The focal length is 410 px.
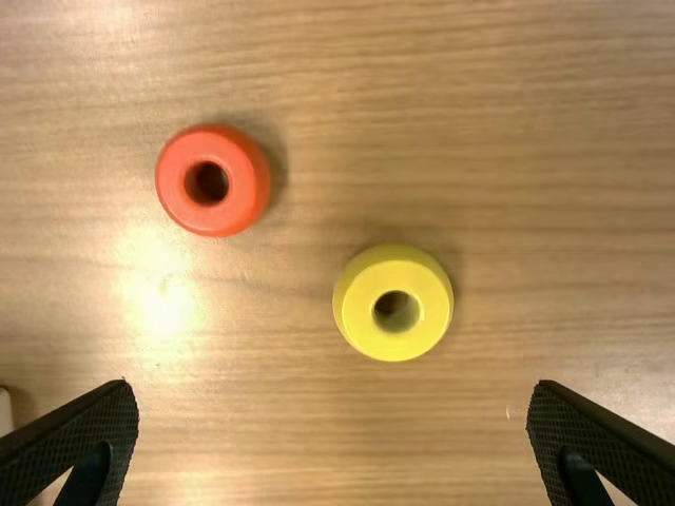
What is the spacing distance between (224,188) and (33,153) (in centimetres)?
8.2

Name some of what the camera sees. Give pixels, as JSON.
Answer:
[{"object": "orange ring", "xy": [213, 181]}, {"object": "yellow ring", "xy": [392, 305]}]

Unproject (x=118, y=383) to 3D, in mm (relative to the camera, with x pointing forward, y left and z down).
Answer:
(90, 47, 28)

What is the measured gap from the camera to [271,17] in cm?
15.6

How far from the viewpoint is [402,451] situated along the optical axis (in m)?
0.200

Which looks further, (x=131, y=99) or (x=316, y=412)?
(x=316, y=412)

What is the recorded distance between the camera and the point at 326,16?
155 millimetres

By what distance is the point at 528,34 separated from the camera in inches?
6.12

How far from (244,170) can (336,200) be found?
42 millimetres

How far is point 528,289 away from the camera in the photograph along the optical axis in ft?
0.590

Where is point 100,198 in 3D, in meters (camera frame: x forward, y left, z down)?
(0.174, 0.098, -0.024)

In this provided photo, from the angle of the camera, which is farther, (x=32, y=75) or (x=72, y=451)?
(x=32, y=75)

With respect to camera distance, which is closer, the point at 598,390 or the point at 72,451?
the point at 72,451

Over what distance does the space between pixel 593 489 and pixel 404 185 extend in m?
0.120

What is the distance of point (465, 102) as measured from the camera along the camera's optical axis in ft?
0.531

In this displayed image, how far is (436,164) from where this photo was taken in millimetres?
168

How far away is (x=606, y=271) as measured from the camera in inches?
6.98

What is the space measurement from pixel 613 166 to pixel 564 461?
0.444ft
